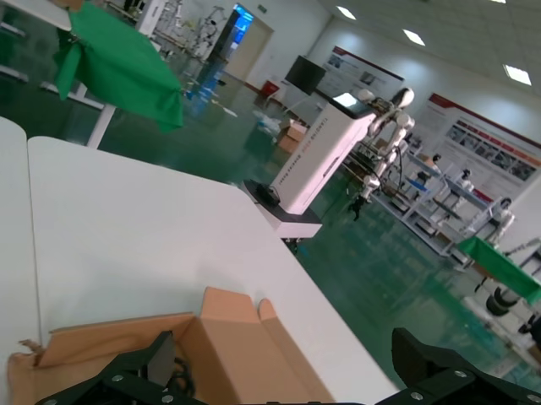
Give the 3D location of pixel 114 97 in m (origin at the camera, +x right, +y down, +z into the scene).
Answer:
(-0.831, -0.565, 1.737)

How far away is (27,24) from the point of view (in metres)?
3.60

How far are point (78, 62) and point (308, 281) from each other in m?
1.51

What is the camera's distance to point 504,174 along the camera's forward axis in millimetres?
4520

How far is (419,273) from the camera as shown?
3.69 meters

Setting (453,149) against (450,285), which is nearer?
(450,285)

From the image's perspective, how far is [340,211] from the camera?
4.09m

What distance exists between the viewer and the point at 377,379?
621 mm

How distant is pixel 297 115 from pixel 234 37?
163.0 cm

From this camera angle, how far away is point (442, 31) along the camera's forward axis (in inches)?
186.15

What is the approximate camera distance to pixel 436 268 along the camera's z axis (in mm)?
4138

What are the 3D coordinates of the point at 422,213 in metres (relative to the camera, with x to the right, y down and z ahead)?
(2.164, 0.142, 4.746)

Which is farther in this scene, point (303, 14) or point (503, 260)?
point (303, 14)

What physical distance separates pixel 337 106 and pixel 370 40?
14.673ft

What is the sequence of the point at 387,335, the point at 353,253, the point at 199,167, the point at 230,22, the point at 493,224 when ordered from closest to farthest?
the point at 387,335
the point at 199,167
the point at 353,253
the point at 493,224
the point at 230,22

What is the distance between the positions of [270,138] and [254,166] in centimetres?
145.4

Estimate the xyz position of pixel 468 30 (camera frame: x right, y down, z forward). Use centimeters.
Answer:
(261.5, -230.6, 434.5)

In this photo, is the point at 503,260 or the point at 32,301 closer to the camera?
the point at 32,301

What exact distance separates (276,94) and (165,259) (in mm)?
5395

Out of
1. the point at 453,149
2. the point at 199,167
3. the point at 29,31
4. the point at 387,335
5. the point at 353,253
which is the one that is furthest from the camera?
the point at 453,149

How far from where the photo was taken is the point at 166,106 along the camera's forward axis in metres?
1.91

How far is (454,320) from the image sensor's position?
3.10 meters

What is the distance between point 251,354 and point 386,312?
7.801 feet
